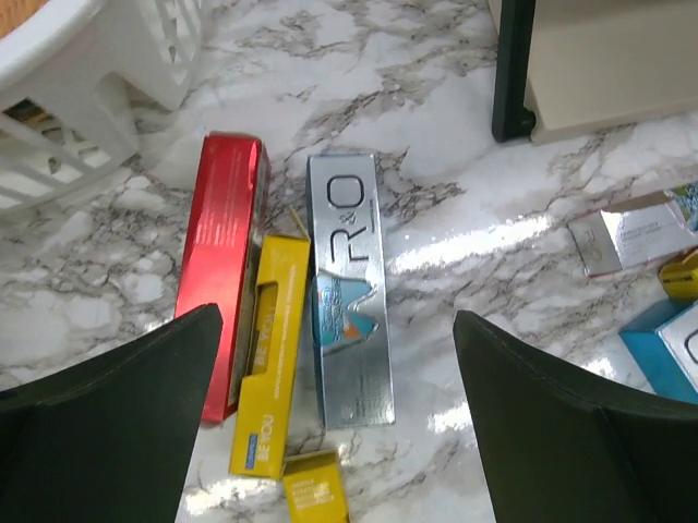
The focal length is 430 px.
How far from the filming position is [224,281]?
0.274 m

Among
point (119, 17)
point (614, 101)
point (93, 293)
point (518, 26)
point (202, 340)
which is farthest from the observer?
point (614, 101)

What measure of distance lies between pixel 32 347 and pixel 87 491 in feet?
0.962

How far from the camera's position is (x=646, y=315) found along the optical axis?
1.104 feet

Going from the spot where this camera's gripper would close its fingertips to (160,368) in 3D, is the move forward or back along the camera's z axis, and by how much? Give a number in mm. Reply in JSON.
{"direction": "back", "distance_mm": 44}

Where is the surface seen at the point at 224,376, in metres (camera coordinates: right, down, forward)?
(-0.081, 0.069, 0.269)

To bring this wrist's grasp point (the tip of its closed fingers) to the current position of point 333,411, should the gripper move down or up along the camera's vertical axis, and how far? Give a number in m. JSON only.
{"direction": "down", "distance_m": 0.076}

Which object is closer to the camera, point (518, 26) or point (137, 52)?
point (137, 52)

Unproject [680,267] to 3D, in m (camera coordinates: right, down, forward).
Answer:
(0.254, 0.001, 0.327)

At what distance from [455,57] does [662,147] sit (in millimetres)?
195

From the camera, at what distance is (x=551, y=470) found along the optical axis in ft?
0.262

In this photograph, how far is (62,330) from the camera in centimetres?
30.8

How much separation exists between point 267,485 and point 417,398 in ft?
0.414

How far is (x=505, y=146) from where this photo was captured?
0.353 meters

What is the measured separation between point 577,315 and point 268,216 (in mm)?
258

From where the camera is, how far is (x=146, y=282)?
31.7cm

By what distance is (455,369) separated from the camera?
0.328m

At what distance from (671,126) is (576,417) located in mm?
410

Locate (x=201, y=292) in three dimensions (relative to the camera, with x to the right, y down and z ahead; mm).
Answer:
(-96, 17, 273)

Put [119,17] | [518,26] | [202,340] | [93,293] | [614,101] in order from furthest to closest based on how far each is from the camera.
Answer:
[614,101] → [93,293] → [518,26] → [119,17] → [202,340]

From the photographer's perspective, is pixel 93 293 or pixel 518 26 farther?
pixel 93 293

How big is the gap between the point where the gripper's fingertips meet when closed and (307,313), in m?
0.179

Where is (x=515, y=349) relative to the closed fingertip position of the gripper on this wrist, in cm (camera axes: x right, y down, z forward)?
(4.6, 0.2, -4.5)

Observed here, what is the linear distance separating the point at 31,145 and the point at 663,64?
18.18 inches

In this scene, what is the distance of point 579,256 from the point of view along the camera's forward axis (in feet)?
1.137

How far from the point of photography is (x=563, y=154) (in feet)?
1.169

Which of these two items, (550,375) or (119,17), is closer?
(550,375)
